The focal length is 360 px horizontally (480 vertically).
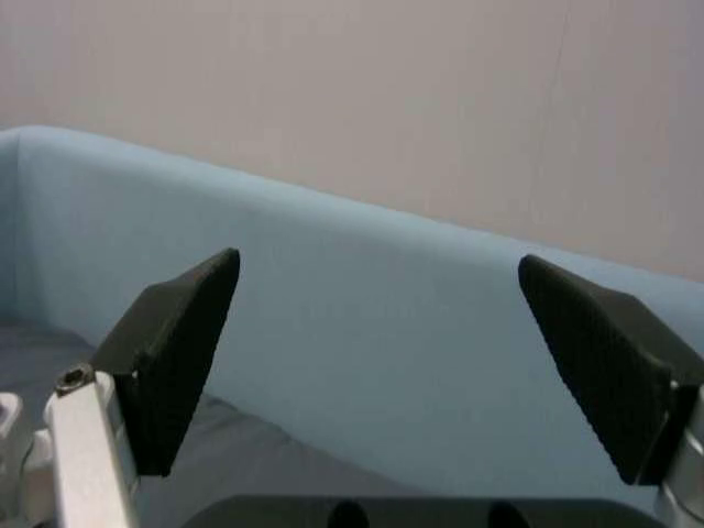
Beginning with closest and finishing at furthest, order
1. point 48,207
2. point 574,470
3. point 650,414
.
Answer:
point 650,414, point 574,470, point 48,207

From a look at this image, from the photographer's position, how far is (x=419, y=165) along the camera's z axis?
59.4 centimetres

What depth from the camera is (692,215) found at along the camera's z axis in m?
0.55

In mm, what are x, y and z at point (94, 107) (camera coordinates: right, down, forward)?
(-546, -256, 756)

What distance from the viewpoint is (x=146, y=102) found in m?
0.71

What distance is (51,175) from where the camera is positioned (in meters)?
0.51

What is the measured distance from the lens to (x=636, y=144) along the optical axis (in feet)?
1.68

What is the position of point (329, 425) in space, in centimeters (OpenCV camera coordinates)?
(-2.7, 16.3, 48.9)

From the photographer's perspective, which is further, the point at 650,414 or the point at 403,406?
the point at 403,406

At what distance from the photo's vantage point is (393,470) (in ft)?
1.50

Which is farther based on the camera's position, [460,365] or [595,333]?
[460,365]

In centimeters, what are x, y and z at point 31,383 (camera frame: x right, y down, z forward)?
(-52.3, 14.4, 58.2)

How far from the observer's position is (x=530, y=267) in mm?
117

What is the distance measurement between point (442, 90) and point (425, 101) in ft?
0.10

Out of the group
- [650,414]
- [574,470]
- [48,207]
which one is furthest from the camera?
[48,207]

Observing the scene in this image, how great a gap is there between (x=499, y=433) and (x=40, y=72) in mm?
1046

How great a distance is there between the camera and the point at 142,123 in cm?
72.7

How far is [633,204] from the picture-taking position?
52.9cm

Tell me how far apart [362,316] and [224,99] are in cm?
42.4

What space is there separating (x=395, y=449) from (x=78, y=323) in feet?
1.56

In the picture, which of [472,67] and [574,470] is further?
[472,67]

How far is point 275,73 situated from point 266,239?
0.911ft

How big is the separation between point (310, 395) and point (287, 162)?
0.30 m
